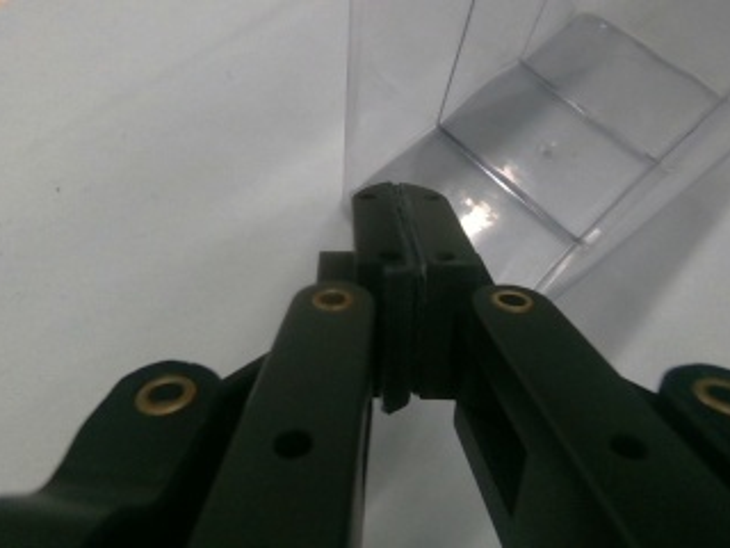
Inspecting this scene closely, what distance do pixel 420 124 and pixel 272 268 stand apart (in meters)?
0.064

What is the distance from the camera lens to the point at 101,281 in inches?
4.90

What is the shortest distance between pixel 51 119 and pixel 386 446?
133mm

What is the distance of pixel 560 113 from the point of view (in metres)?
0.157

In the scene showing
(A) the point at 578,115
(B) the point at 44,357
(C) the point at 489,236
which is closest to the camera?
(B) the point at 44,357

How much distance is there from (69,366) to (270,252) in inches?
2.15

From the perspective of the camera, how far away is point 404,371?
0.291ft

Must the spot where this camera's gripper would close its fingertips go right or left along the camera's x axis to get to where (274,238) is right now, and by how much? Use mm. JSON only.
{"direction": "left", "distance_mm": 28}

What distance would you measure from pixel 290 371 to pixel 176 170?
0.318 feet

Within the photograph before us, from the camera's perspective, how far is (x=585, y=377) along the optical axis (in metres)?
0.064

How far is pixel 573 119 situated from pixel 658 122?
28 millimetres

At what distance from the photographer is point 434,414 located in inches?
4.58

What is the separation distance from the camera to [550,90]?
0.161 metres

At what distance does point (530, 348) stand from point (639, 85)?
0.450 feet

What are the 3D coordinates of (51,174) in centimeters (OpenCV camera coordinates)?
(-8.8, -2.8, 13.7)

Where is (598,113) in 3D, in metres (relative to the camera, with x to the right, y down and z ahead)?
(0.074, -0.051, 0.158)

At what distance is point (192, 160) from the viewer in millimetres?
142

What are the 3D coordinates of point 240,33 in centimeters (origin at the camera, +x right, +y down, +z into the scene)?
(-4.2, -8.0, 16.4)

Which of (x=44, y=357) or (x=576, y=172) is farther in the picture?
(x=576, y=172)

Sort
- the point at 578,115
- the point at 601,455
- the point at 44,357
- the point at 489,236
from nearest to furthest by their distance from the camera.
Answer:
the point at 601,455 → the point at 44,357 → the point at 489,236 → the point at 578,115

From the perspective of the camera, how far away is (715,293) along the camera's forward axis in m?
0.134

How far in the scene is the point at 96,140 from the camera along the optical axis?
5.61 inches

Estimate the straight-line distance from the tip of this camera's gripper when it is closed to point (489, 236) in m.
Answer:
0.042

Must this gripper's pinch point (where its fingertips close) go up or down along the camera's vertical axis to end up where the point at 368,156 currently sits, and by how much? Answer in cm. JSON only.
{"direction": "up", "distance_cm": 3.0}

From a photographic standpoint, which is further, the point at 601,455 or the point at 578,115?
the point at 578,115

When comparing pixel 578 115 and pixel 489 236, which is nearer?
pixel 489 236

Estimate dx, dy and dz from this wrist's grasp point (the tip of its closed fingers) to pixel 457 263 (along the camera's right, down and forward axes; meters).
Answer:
(0.012, 0.003, -0.020)
